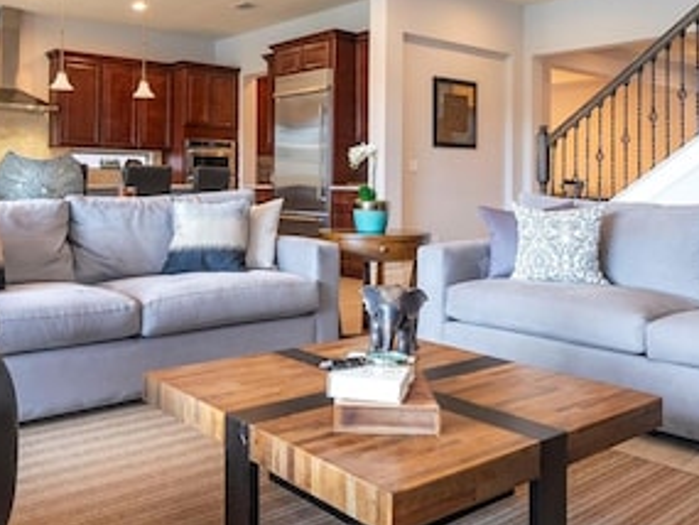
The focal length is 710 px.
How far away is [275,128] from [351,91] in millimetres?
973

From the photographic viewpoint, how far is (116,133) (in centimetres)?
774

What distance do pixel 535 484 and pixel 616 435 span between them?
0.30 metres

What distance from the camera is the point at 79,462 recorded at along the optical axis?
7.96 feet

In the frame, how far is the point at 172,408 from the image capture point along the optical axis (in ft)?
5.97

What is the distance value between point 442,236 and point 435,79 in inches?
57.6

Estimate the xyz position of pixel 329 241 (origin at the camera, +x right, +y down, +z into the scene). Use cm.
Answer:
(-13, -13, 402)

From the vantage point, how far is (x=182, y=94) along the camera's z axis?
8.14m

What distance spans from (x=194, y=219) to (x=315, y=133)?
345 cm

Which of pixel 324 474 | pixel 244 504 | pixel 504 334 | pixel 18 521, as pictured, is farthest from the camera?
pixel 504 334

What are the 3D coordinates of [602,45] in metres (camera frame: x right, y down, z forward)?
(2.38, -2.10, 6.81)

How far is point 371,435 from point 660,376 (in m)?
1.68

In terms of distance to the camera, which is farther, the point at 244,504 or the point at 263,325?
the point at 263,325

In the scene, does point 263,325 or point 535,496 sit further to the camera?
point 263,325

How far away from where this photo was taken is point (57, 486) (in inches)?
87.8

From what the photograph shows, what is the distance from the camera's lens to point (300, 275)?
3577 mm

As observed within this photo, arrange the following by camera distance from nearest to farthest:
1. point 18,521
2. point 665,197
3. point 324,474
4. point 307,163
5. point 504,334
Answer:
point 324,474, point 18,521, point 504,334, point 665,197, point 307,163

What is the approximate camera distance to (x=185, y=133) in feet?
26.9

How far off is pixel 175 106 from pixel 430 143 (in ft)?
11.1

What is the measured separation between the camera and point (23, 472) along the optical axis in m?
2.32

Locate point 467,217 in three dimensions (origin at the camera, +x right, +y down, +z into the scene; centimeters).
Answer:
(111, -47, 698)

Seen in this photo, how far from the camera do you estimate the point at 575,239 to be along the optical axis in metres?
3.42

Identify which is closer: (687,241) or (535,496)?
(535,496)
